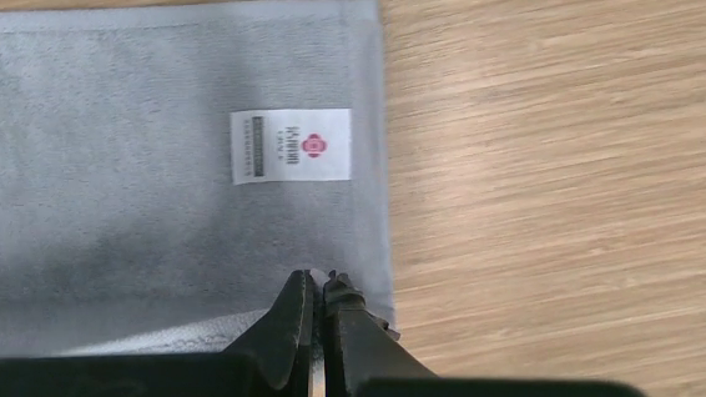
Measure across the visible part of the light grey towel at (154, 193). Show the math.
True size ≈ 13.2 cm
Edge pixels: (146, 9), (161, 331)
Apparent size = sqrt((161 - 146)^2 + (331 - 9)^2) = 322 px
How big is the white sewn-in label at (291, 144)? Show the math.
True size ≈ 4.8 cm
Edge pixels: (232, 147), (349, 143)
Apparent size = sqrt((349 - 232)^2 + (147 - 143)^2) = 117 px
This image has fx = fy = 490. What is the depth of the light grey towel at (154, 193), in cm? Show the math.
Depth = focal length * true size / apparent size = 490 * 13.2 / 322 = 20.1 cm
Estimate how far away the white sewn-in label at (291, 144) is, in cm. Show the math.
Depth = focal length * true size / apparent size = 490 * 4.8 / 117 = 20.1 cm
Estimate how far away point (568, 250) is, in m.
0.229
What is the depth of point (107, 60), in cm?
18.9
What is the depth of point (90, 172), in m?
0.203
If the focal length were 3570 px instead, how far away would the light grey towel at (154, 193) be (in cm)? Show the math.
Depth = focal length * true size / apparent size = 3570 * 13.2 / 322 = 146.3 cm
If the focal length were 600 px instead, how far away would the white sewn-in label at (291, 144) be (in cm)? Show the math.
Depth = focal length * true size / apparent size = 600 * 4.8 / 117 = 24.6 cm
